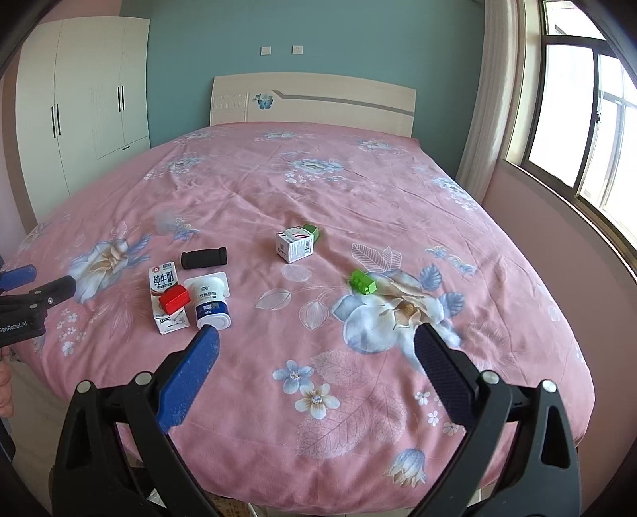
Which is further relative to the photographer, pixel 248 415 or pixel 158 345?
pixel 158 345

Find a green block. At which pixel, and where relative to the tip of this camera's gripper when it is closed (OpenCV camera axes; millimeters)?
(362,282), offset (76, 1, 268)

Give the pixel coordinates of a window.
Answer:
(589,119)

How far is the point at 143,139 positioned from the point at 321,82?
196.1 cm

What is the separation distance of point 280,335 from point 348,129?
187.7cm

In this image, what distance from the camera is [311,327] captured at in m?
0.329

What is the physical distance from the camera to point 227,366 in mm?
269

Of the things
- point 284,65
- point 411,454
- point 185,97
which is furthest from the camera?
point 185,97

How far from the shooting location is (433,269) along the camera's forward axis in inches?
17.80

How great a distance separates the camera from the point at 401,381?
0.275 m

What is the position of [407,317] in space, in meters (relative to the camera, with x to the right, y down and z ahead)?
(0.144, 0.090, 0.358)

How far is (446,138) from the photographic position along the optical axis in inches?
70.81

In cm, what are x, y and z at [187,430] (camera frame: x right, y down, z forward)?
(-14.7, 19.5, 19.9)

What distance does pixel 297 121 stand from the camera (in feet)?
6.059

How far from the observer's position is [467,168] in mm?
1681

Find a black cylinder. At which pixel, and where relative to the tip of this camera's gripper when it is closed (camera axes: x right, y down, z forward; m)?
(204, 257), offset (-0.200, -0.041, 0.276)

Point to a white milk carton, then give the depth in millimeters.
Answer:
[161,279], 332 millimeters

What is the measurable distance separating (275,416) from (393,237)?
1.457ft

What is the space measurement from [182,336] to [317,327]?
19.3cm

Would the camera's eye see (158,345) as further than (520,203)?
No

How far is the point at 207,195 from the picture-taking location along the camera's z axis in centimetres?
65.7

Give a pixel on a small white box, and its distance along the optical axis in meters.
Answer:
[295,245], 0.436 meters
